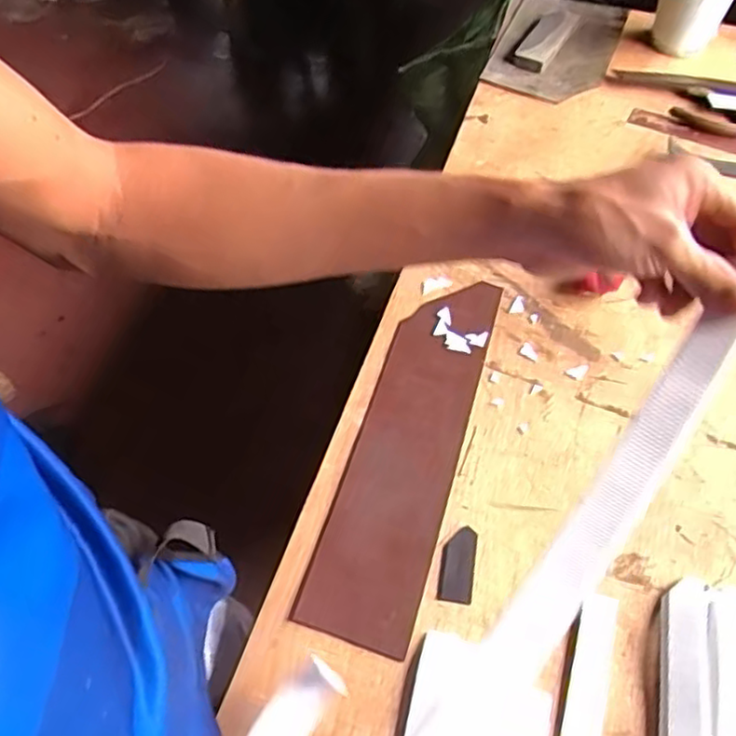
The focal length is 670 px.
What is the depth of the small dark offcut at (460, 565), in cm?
58.0
